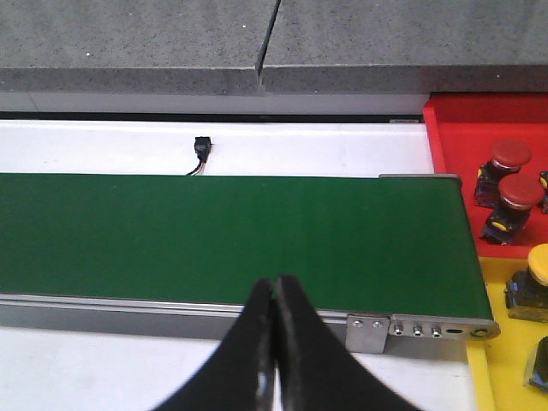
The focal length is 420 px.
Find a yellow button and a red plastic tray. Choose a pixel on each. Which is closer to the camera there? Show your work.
Yellow button: pixel (537, 257), depth ~ 34.4 cm
Red plastic tray: pixel (465, 123), depth ~ 56.5 cm
Compare the depths: 34.4 < 56.5
Answer: yellow button
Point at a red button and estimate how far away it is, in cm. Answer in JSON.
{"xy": [512, 153], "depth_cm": 42.0}
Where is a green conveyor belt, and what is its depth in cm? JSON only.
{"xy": [370, 244], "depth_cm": 37.5}
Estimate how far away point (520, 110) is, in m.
0.54
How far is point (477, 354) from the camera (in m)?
0.34
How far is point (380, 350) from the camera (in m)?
0.37
